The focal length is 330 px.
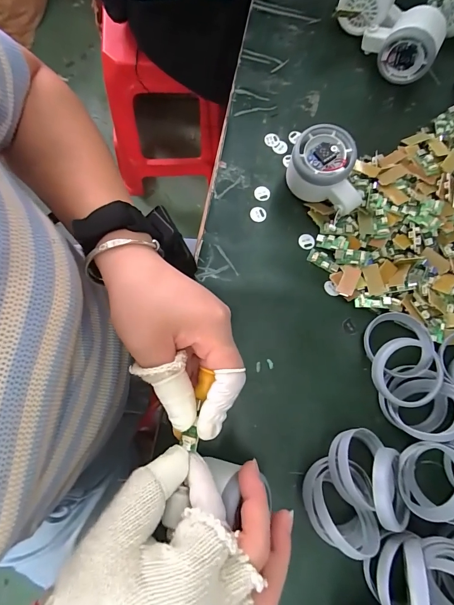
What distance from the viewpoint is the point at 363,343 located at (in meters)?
0.322

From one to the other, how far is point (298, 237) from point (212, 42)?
0.651 m

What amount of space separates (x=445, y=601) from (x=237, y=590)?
0.191 m

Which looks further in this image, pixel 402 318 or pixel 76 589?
pixel 402 318

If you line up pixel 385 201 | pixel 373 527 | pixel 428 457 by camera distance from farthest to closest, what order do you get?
pixel 385 201
pixel 428 457
pixel 373 527

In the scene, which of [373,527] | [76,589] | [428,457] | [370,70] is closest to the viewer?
[76,589]

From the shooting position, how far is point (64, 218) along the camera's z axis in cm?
25.3

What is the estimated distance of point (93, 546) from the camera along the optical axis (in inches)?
7.27

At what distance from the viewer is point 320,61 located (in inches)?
16.32

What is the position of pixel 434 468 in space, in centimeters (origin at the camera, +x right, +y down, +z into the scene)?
(18.8, 15.0, 31.6)

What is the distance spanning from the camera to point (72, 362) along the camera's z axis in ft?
0.895

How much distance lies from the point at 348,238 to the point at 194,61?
2.422 ft

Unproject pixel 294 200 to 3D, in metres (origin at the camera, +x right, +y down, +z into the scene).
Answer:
(0.073, -0.112, 0.361)

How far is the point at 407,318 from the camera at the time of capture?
0.325 meters

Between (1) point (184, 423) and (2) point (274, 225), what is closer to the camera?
(1) point (184, 423)

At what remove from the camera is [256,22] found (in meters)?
0.421

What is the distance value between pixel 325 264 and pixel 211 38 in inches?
26.53

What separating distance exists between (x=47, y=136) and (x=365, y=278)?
307 millimetres

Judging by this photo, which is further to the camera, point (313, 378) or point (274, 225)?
point (274, 225)

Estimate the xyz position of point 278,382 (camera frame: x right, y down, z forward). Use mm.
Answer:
(47, 74, 316)

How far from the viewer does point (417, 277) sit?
34.0 cm

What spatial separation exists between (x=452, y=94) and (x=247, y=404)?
459 millimetres

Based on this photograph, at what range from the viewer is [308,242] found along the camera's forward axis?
1.144 feet
